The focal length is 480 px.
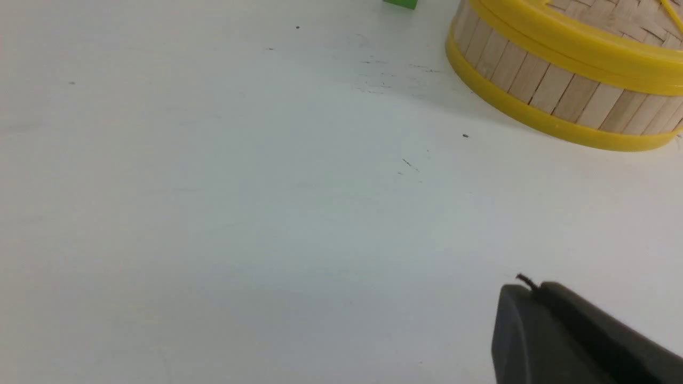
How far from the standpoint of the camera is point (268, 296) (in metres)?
0.227

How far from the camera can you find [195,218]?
0.251m

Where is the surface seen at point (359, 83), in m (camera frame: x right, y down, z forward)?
(0.012, -0.089, 0.373)

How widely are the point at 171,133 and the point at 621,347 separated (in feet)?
0.874

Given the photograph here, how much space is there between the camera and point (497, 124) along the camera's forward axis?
369 mm

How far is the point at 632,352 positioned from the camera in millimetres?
88

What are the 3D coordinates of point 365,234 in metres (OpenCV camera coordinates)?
(0.012, 0.020, 0.265)

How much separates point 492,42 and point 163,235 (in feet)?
0.914

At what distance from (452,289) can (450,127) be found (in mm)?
146

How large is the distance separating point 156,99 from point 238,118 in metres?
0.054

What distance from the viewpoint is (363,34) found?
0.431 m

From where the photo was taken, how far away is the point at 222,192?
10.54 inches

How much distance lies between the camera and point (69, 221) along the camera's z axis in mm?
237

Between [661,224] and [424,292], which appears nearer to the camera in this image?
[424,292]

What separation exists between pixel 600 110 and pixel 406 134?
0.474 ft

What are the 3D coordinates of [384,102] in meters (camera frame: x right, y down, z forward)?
(0.031, -0.072, 0.362)

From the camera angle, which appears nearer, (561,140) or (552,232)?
(552,232)

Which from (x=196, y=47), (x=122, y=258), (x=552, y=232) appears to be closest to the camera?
(x=122, y=258)

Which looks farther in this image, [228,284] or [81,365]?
[228,284]

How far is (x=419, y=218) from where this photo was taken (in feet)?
0.926

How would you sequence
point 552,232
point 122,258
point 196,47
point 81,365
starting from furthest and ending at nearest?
point 196,47 → point 552,232 → point 122,258 → point 81,365

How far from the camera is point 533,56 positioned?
0.350 metres

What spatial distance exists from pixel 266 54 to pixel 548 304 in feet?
1.062
